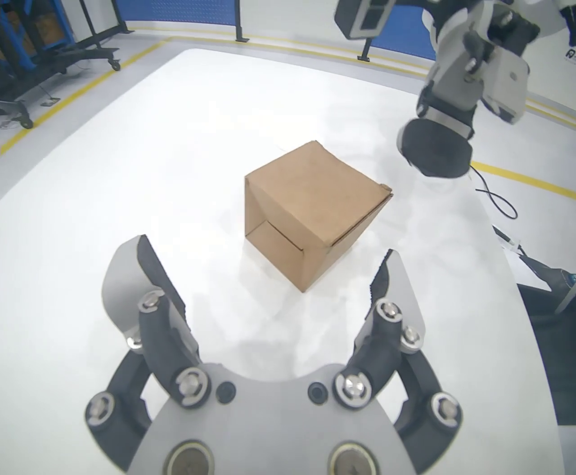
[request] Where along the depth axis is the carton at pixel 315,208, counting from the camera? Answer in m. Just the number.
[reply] 0.150
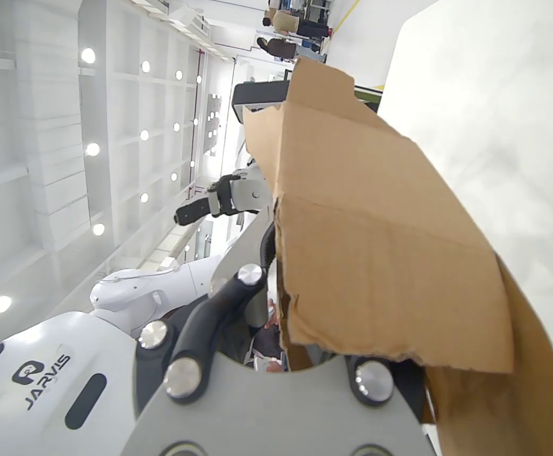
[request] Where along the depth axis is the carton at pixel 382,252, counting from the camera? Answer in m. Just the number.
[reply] 0.073
